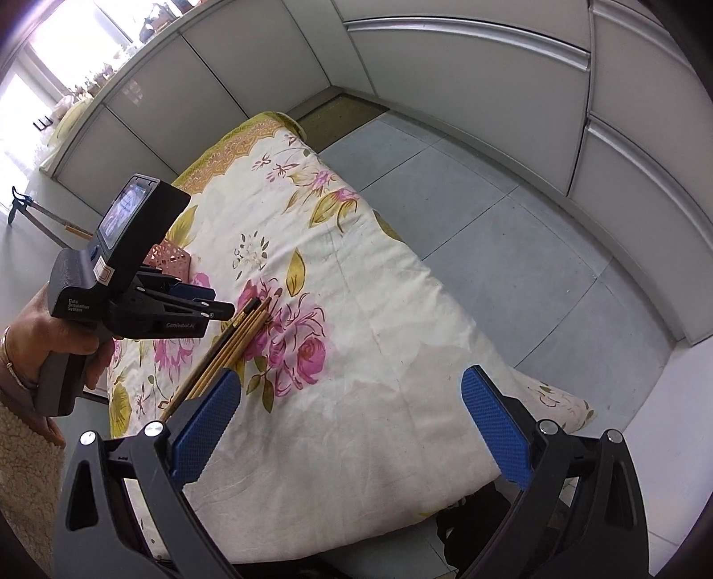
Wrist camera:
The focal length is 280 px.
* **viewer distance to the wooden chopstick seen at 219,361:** 26.7 cm
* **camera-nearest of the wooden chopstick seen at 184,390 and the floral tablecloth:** the floral tablecloth
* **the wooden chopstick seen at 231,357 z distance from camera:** 26.1 cm
